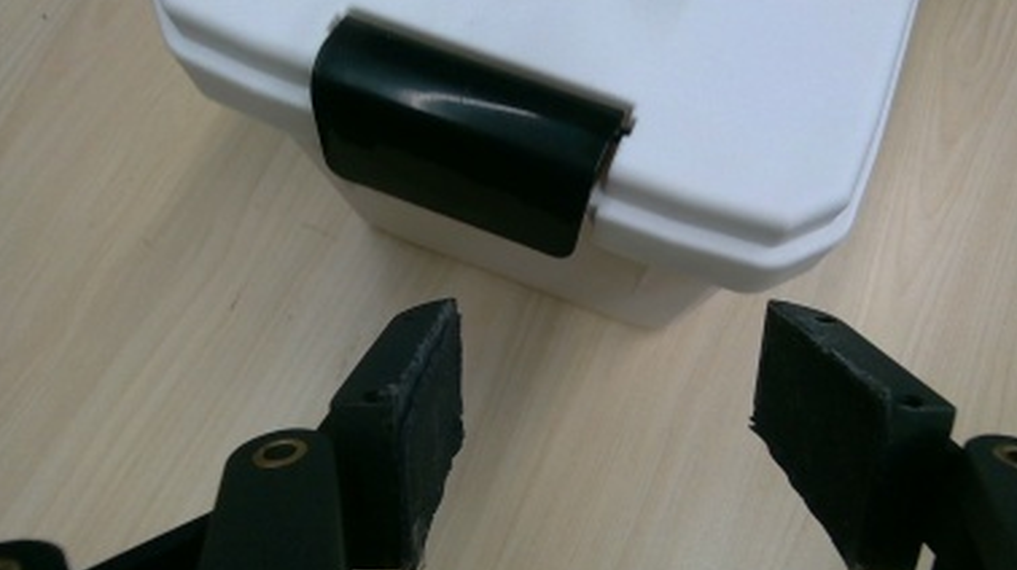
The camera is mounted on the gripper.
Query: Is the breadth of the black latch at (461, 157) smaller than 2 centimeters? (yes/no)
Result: no
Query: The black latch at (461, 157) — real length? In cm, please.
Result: Around 6.9 centimeters long.
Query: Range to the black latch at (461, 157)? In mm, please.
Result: That's 130 millimeters.
